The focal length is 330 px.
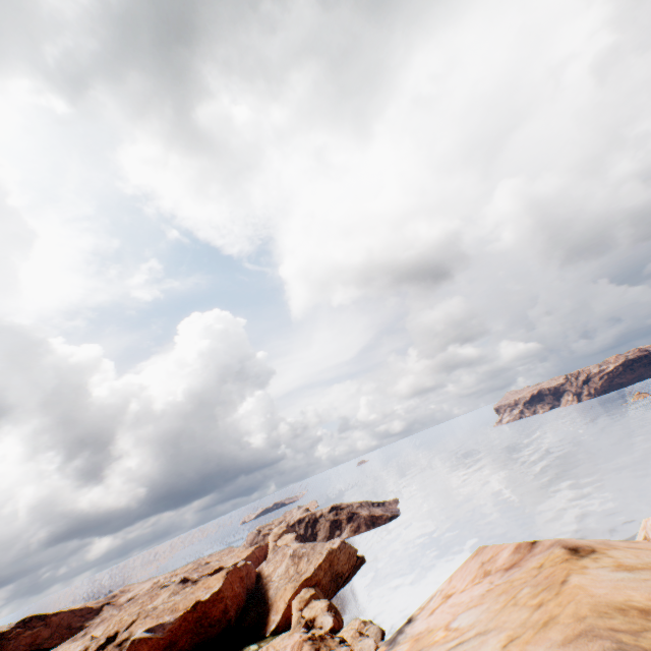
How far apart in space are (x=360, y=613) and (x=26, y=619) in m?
77.0

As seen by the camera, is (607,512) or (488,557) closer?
(488,557)

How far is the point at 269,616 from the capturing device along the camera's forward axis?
200 ft

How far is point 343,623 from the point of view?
5428 centimetres

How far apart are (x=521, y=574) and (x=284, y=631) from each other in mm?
72808

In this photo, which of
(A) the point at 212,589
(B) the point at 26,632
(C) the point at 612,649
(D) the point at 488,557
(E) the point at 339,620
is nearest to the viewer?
(C) the point at 612,649

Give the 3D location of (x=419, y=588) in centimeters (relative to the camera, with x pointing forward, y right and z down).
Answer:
(5541, 1602, 4476)

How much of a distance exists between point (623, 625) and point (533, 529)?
76.0 meters

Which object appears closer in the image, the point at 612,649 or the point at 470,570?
the point at 612,649

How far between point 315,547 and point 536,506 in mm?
49312

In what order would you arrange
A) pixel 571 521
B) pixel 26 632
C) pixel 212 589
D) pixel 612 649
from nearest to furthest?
1. pixel 612 649
2. pixel 571 521
3. pixel 212 589
4. pixel 26 632

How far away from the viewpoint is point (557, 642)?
8.23 ft

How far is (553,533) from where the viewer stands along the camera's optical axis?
55344 mm

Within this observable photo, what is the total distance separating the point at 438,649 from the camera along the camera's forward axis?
399 centimetres

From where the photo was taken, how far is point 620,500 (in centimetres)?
5700

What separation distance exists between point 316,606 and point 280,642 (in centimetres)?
2280

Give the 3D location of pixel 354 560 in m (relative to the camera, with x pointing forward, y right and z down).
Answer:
(71.19, 6.34, 51.50)

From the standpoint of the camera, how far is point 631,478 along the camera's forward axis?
209 feet

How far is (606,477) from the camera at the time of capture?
6862 centimetres

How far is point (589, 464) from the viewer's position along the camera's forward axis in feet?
262

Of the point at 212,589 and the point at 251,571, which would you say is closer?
the point at 212,589

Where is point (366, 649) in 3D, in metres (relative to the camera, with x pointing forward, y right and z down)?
(41.75, 5.28, 41.55)

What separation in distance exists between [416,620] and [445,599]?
675 millimetres
